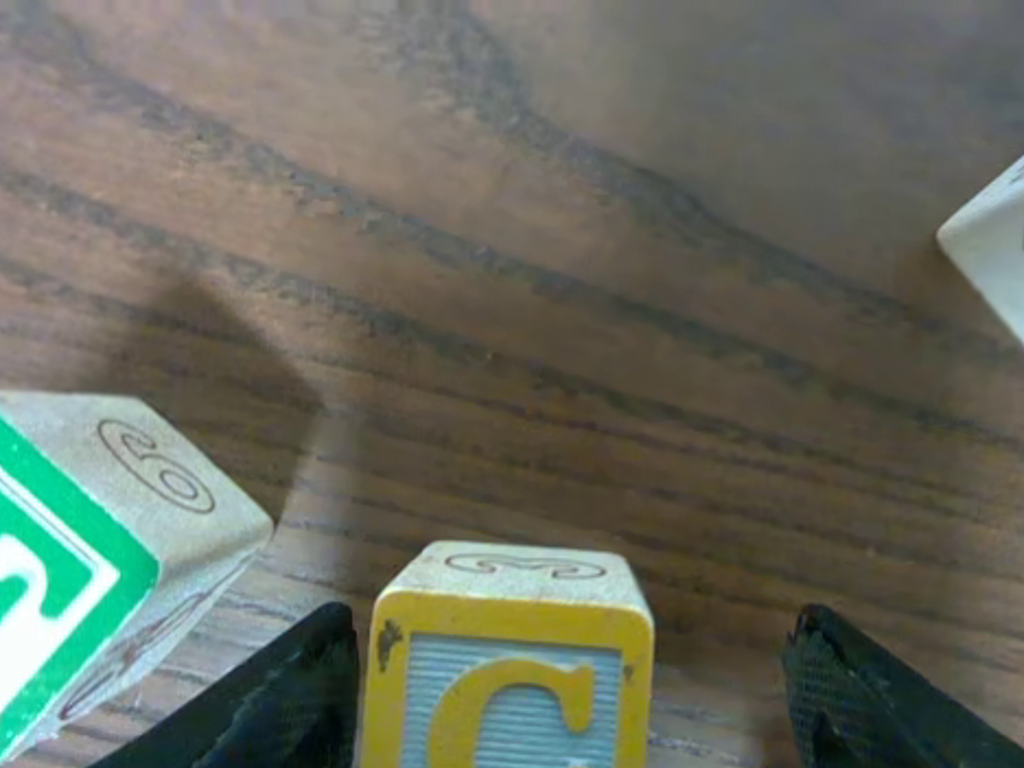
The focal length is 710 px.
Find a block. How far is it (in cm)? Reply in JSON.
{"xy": [510, 644], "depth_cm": 7.3}
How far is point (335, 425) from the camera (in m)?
0.105
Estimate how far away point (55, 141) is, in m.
0.107
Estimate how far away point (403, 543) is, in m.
0.105
